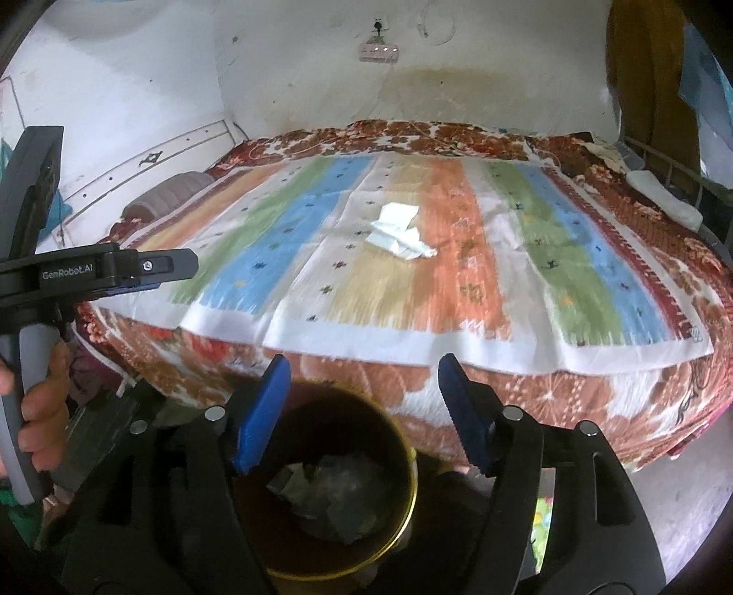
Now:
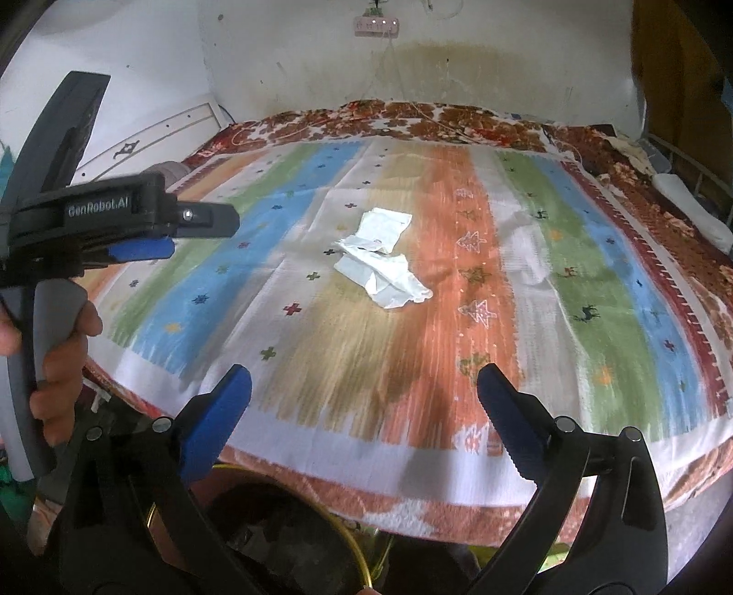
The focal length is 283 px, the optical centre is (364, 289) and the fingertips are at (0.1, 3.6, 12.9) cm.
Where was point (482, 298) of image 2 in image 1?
[472, 255]
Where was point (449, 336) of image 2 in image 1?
[451, 274]
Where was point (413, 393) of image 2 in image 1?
[431, 302]
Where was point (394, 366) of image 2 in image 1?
[416, 289]
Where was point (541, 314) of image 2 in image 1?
[515, 264]
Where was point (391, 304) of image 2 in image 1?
[410, 257]
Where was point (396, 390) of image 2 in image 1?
[420, 301]
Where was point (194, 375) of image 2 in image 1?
[266, 309]
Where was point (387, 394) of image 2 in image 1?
[414, 303]
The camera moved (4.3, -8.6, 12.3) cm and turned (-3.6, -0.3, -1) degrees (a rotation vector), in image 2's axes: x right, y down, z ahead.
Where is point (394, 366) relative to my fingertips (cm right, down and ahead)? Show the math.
In image 1: (416, 289)
Lens distortion: small
With the camera's turn undone = (416, 289) rotated by (3.6, 0.3, 1) degrees = (418, 272)
Parallax in y = 272 - 366 = -94 px
Pixels from centre = 272 - 289 = -17 px
Depth = (focal length * move down - pixels from centre * move ahead) / parallax = (283 * (-8.6) - (-17) * 12.3) / (-94) = (-2433.8 - (-209.1)) / (-94) = -2224.7 / (-94) = 23.7 cm
Right of the camera ~ 2.6 cm
Down from the camera ~ 6.6 cm
From the fingertips = (right, down, depth) - fingertips = (2.6, 6.6, 23.7) - (0.1, 3.6, 12.9) = (2.5, 3.0, 10.8) cm
Between the fingers? no
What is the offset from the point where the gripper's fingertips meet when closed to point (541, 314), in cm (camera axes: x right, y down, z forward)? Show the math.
In image 1: (515, 264)
Lens distortion: too large to triangulate
Depth ~ 26.2 cm
Right of the camera ~ 19.2 cm
Down from the camera ~ 2.7 cm
From the fingertips = (right, down, depth) - fingertips = (19.2, 2.7, 26.2) - (0.1, 3.6, 12.9) = (19.1, -0.9, 13.3) cm
Between the fingers? no
